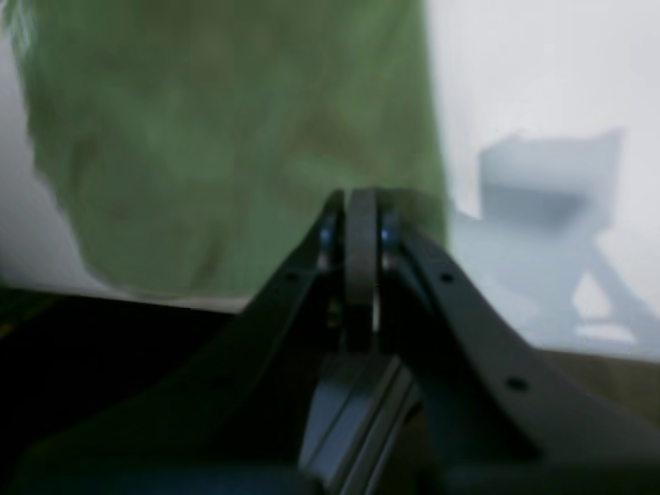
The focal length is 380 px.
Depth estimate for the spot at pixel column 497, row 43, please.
11.8 cm
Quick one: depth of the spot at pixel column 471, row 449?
6.1 cm
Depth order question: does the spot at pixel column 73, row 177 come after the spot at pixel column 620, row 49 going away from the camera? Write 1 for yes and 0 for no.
1
